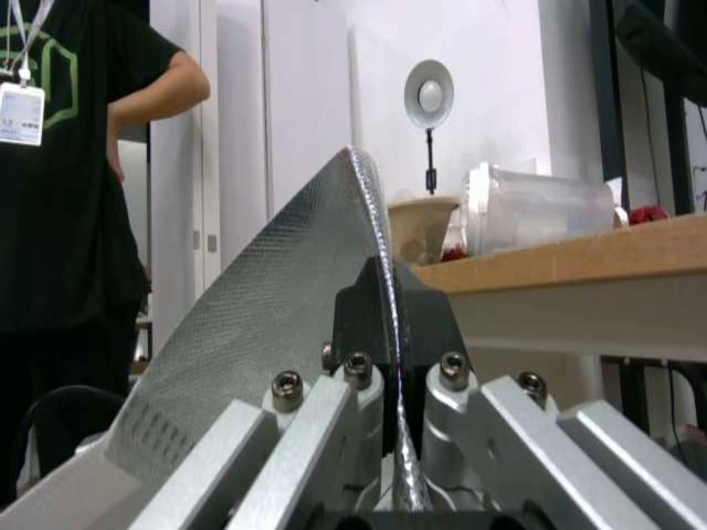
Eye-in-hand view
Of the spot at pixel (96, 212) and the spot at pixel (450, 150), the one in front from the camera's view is the spot at pixel (96, 212).
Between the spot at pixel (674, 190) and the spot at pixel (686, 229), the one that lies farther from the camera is the spot at pixel (674, 190).
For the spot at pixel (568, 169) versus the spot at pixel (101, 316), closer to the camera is the spot at pixel (101, 316).
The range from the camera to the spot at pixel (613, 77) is 34.6 inches.
